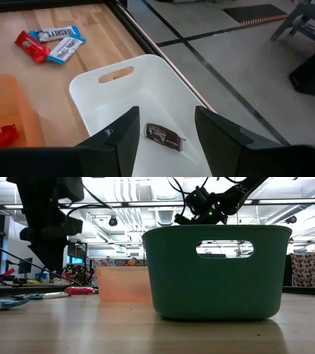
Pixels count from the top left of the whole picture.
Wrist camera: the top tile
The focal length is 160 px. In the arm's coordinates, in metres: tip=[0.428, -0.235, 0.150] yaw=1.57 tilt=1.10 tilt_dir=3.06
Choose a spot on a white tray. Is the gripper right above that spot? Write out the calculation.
White tray: pixel (122, 88)
Spot straight below the gripper: (147, 172)
Offset right in the image ≈ -0.050 m
Offset up in the image ≈ 0.118 m
Image right, in the arm's axes = (cos(yaw), sin(yaw)) = (cos(1.57), sin(1.57)) = (0.001, 1.000)
Image up, in the arm's axes = (-sin(yaw), cos(yaw)) = (-1.000, 0.001)
Move = offset right × image right + offset up × image up = -0.050 × (0.001, 1.000) + 0.118 × (-1.000, 0.001) = (-0.118, -0.050) m
Target = tip + move = (0.428, -0.235) + (-0.118, -0.050) = (0.310, -0.285) m
Length of the move = √((-0.118)² + (-0.050)²) = 0.128 m
Lined up (within 0.02 m)? 0.128 ≥ 0.02, so no
